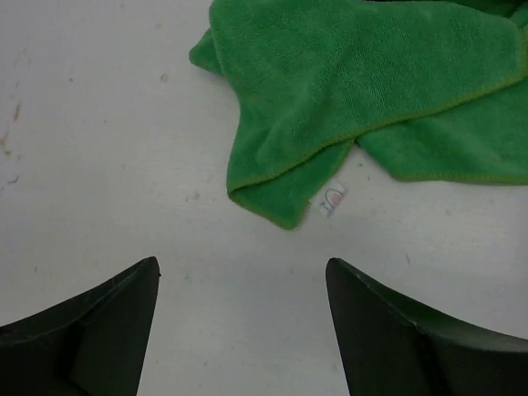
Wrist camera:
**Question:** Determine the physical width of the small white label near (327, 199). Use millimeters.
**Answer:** 17

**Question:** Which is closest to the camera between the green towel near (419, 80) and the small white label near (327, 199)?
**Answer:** green towel

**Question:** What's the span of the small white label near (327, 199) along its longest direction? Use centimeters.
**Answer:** 2.4

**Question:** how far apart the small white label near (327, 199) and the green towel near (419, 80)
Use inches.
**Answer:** 3.8

